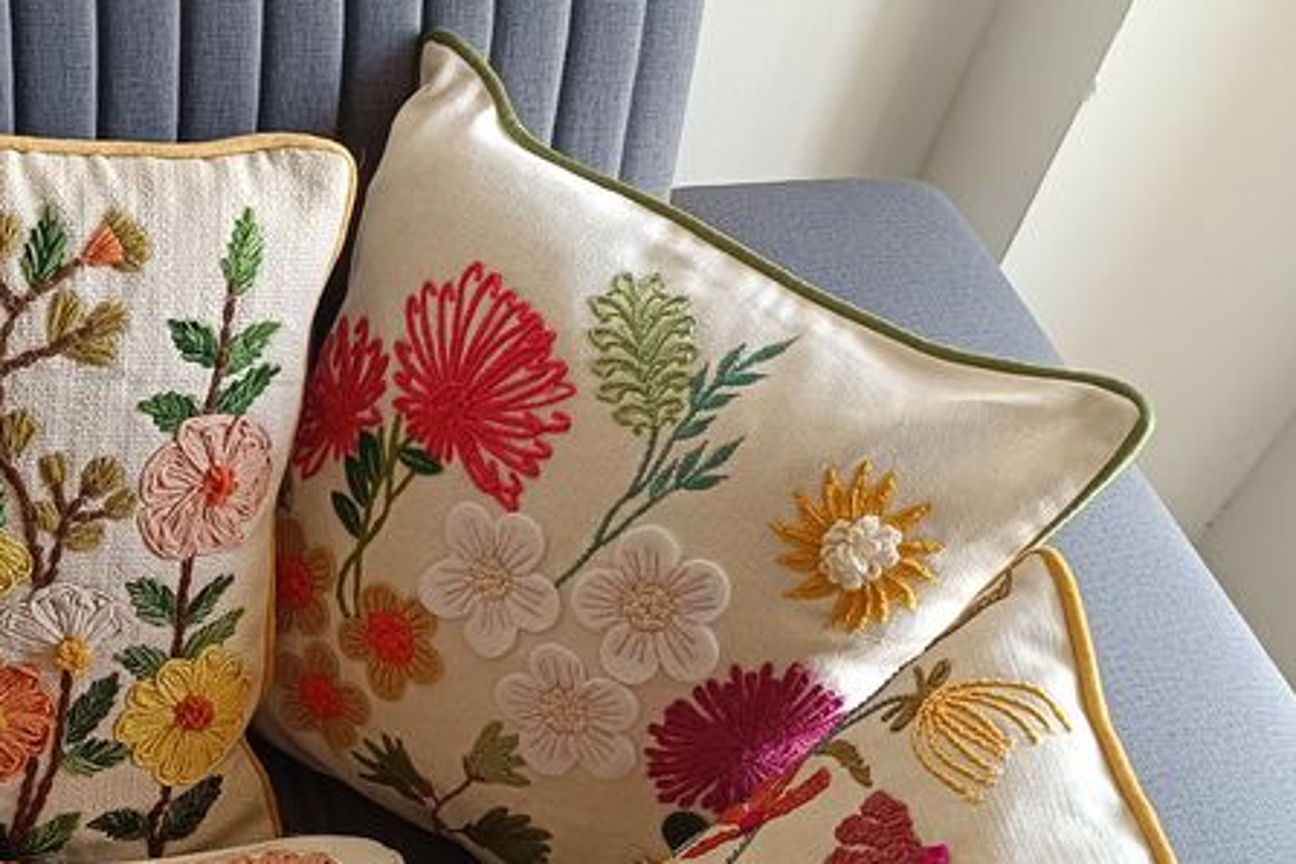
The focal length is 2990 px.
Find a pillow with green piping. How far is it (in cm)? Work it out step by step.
Position in the image: (619, 505)
Endpoints: (279, 540), (1140, 436)
Apparent size = sqrt((1140 - 279)^2 + (540 - 436)^2) = 867 px
True size ≈ 39.6 cm
Depth = focal length * true size / apparent size = 2990 * 39.6 / 867 = 136.6 cm
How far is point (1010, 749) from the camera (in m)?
1.221
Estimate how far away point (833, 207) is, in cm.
168.7
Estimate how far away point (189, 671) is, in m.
1.411
